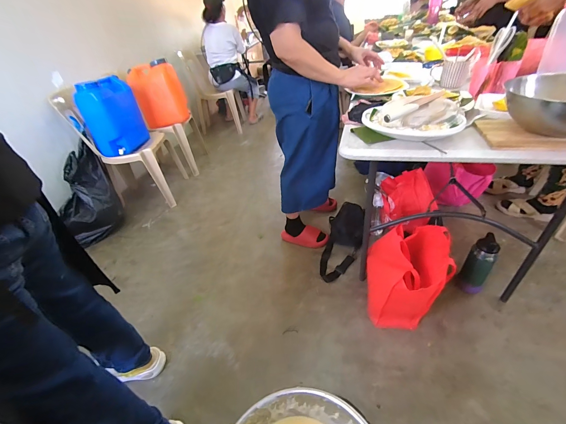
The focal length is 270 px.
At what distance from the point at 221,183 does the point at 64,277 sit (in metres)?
1.602

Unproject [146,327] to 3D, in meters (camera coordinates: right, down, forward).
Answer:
(-0.631, 0.535, 1.254)

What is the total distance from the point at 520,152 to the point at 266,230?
1268 mm

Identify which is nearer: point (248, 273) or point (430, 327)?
point (430, 327)

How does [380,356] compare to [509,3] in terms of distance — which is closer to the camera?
[380,356]

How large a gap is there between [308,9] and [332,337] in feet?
4.044

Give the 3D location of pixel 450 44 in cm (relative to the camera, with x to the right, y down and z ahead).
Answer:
(90.3, -90.3, 146.3)

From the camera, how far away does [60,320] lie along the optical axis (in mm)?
698

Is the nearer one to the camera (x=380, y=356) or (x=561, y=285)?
(x=380, y=356)

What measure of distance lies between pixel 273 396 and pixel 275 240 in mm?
1153

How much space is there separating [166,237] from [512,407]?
179.5 centimetres

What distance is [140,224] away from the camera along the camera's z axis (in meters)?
1.903

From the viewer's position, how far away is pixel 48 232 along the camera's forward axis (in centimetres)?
61.0

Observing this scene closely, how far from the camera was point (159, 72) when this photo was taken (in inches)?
80.53

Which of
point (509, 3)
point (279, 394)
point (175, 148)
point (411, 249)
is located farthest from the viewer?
point (175, 148)

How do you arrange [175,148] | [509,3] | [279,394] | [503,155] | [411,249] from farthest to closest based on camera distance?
[175,148] > [509,3] > [411,249] > [503,155] > [279,394]

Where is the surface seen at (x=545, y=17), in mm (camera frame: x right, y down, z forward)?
(1093, -811, 1126)

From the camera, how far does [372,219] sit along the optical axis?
1508mm

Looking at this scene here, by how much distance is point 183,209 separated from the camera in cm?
202.3

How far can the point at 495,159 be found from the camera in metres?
0.627

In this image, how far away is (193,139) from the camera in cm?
265.4

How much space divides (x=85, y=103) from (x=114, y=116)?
0.153 m

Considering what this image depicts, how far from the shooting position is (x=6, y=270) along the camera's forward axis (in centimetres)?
44.2
